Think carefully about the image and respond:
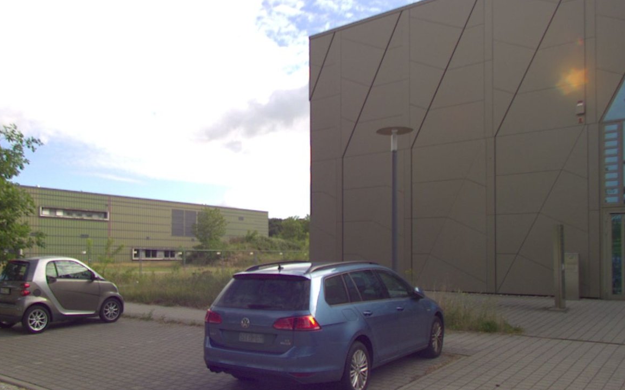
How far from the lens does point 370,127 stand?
68.6 ft

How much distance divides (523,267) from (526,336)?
26.0 feet

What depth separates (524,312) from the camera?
44.1ft

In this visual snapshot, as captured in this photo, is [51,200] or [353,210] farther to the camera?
[51,200]

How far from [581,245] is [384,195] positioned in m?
6.29

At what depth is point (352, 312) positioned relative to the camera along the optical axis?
6022 millimetres

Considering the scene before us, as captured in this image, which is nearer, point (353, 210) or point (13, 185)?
point (13, 185)

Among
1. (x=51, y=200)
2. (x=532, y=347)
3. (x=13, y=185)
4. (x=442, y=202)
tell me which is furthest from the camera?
(x=51, y=200)

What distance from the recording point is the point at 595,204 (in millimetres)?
16755

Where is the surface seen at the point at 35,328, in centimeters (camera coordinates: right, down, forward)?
(-574, 270, 1041)

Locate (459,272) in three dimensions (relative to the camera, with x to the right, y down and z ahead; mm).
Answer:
(4723, 2496, 18567)

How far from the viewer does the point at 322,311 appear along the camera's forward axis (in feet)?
18.5

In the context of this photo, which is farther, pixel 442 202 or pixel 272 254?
pixel 272 254

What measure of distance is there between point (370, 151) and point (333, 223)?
2.97 meters

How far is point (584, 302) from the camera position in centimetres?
1557

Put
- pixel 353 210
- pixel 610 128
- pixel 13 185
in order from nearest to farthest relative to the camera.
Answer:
1. pixel 13 185
2. pixel 610 128
3. pixel 353 210

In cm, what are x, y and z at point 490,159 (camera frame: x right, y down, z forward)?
(553, -104, 1843)

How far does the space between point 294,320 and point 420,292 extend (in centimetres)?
277

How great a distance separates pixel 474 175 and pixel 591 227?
11.8 feet

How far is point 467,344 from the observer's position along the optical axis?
9258mm

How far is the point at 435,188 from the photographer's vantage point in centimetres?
1934

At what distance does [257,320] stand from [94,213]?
74.0 m

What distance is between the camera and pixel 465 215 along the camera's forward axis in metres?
18.6
